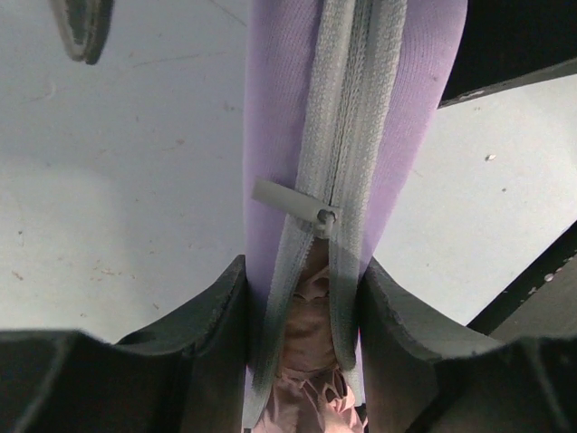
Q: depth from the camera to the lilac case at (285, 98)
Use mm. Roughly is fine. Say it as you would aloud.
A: Eighty-two millimetres
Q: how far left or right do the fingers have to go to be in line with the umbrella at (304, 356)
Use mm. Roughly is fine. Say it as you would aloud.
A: One millimetre to the left
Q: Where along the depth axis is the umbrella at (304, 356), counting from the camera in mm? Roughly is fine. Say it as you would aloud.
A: One hundred nine millimetres
